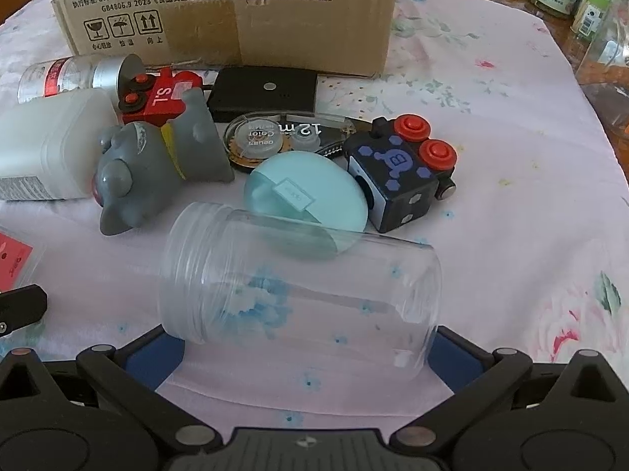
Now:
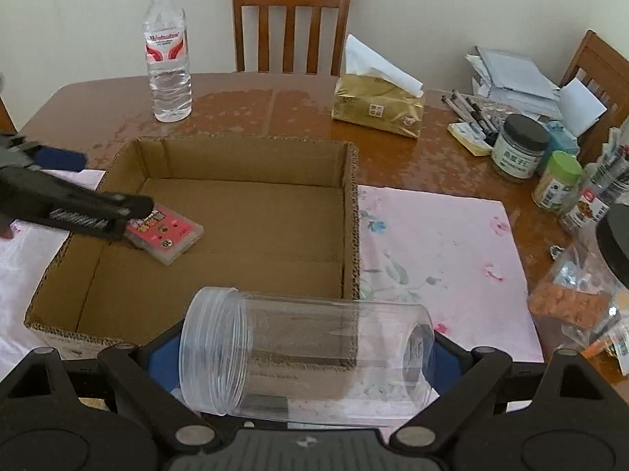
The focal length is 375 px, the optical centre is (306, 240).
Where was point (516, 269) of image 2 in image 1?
[560, 57]
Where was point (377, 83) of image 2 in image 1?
out of view
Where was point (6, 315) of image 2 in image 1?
[27, 61]
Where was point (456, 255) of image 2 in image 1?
[498, 30]
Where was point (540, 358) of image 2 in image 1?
[597, 120]
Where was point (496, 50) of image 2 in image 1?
out of view
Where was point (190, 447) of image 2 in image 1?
on the gripper
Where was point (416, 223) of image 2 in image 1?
[456, 5]
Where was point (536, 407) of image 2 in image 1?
on the gripper
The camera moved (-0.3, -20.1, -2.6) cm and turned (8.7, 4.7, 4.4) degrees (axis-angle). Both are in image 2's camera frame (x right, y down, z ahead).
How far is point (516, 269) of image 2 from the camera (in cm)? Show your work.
Match in image 1: (560, 57)
Lens distortion: too large to triangulate
Depth: about 37.3 cm
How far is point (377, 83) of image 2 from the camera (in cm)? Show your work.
Match in image 1: out of view, so can't triangulate
Depth: about 50.4 cm
